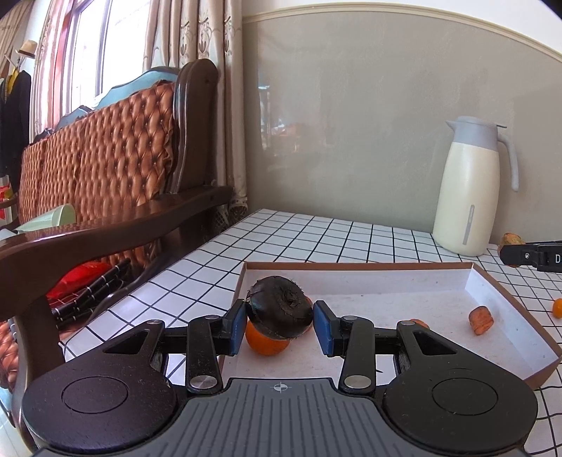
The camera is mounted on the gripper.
In Hebrew reading order, which of the cream thermos jug or the orange seen at (266,346) would be read last?
Answer:
The orange.
Is the cream thermos jug's pixel column index in the image lower than the orange seen at (266,346)'s?
Answer:
No.
If this picture were rotated 90 degrees clockwise, which of the cream thermos jug or the orange seen at (266,346) would be further left?
Answer:
The orange.
If this photo were flipped upside down, would the cream thermos jug appear below the dark round fruit seen at (278,308)?
Answer:
Yes.
